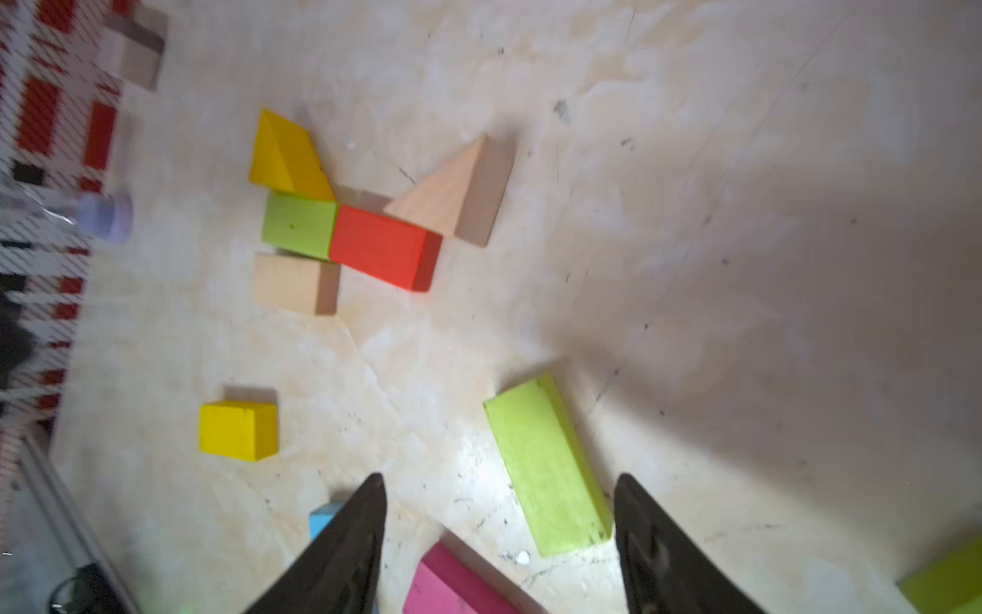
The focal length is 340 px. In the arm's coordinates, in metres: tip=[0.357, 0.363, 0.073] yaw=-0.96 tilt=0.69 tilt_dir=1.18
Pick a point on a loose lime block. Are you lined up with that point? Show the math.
Loose lime block: pixel (547, 468)
Where the gripper would land if it went straight down: (542, 451)
Offset right in the image ≈ 0.001 m
Offset up in the image ≈ -0.006 m
Image right, in the arm's axes = (cos(yaw), sin(yaw)) = (cos(-0.96), sin(-0.96)) = (0.574, -0.819)
Image up, in the arm's axes = (-sin(yaw), cos(yaw)) = (0.819, 0.574)
Move = offset right × image right + offset up × image up = 0.001 × (0.574, -0.819) + (-0.006) × (0.819, 0.574) = (-0.004, -0.004) m
New position = tip + move = (0.357, 0.363) + (-0.004, -0.004) = (0.353, 0.359) m
Length of the move = √((-0.004)² + (-0.004)²) = 0.006 m
Lined up (within 0.02 m)? 0.006 < 0.02, so yes
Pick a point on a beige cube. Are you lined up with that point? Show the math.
Beige cube: pixel (136, 48)
Where the gripper would land if it went straight down: (542, 451)
Offset right in the image ≈ -0.341 m
Offset up in the image ≈ 0.267 m
Image right, in the arm's axes = (cos(yaw), sin(yaw)) = (cos(-0.96), sin(-0.96)) = (0.574, -0.819)
Image up, in the arm's axes = (-sin(yaw), cos(yaw)) = (0.819, 0.574)
Move = offset right × image right + offset up × image up = -0.341 × (0.574, -0.819) + 0.267 × (0.819, 0.574) = (0.023, 0.433) m
New position = tip + move = (0.357, 0.363) + (0.023, 0.433) = (0.380, 0.796) m
Length of the move = √(0.023² + 0.433²) = 0.434 m
Lined up (within 0.02 m)? 0.434 ≥ 0.02, so no
